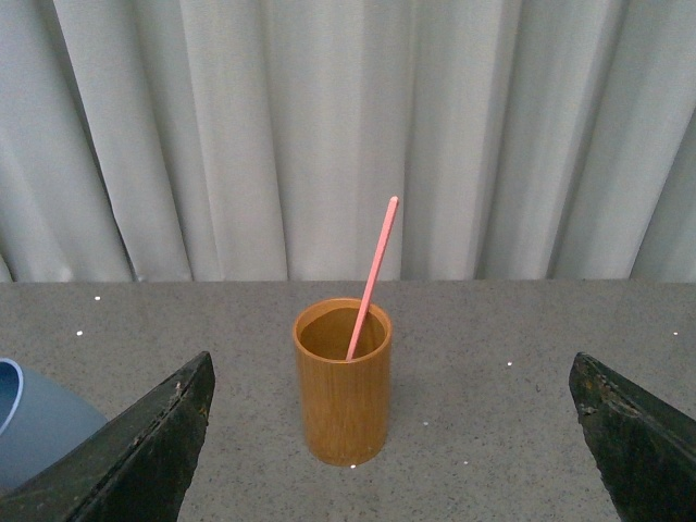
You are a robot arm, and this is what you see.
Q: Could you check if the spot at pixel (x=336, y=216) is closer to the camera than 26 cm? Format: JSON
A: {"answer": false}
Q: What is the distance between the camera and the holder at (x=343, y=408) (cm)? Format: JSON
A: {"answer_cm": 34.3}
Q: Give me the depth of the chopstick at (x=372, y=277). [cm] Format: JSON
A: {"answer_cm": 36.8}
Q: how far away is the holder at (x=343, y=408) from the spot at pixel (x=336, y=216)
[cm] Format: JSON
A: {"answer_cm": 31.4}
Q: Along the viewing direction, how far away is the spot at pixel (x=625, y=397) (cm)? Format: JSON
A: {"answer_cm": 8.1}
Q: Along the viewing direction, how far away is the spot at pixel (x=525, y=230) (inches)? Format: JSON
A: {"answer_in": 24.9}
